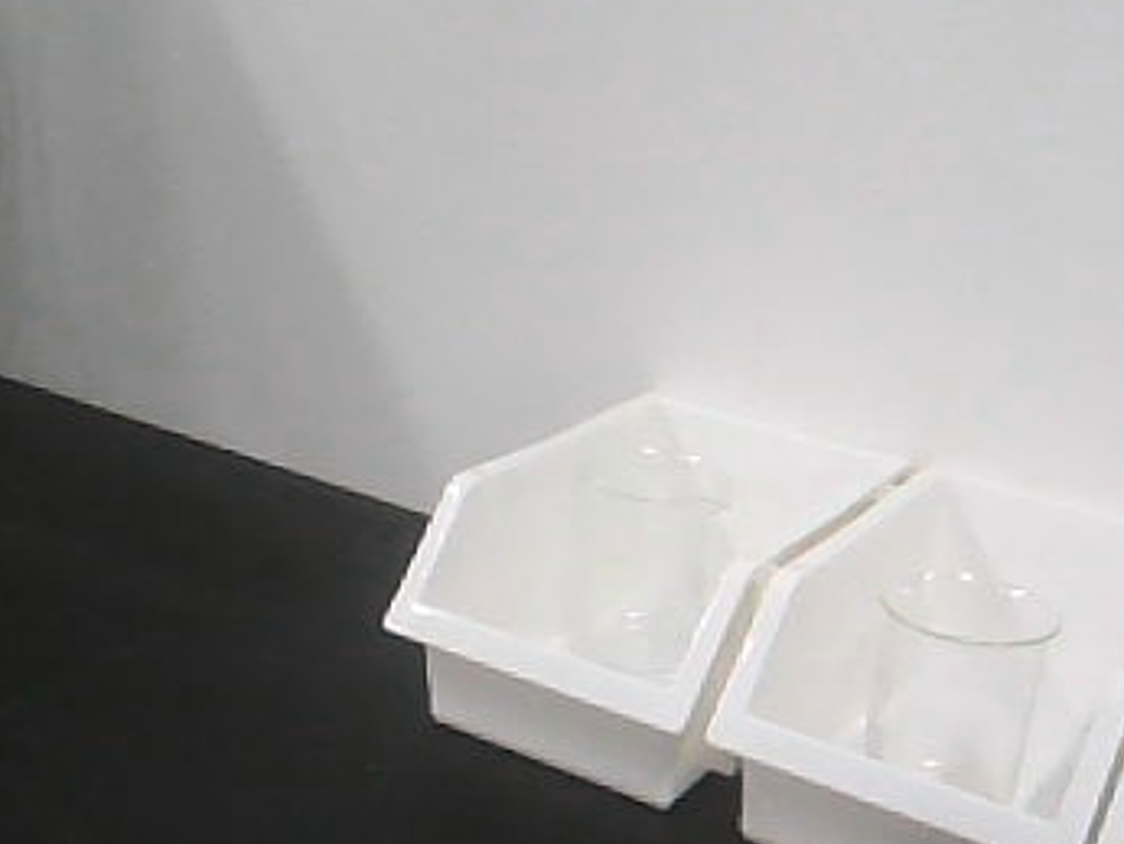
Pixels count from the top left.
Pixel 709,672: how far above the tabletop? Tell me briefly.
It's 3.0 inches up.
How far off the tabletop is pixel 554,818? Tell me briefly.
It's 0.0 inches up.
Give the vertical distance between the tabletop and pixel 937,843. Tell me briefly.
Its height is 1.5 inches.
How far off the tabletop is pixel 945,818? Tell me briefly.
Its height is 2.2 inches.
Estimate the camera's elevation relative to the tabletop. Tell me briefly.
The camera is at 14.8 inches.
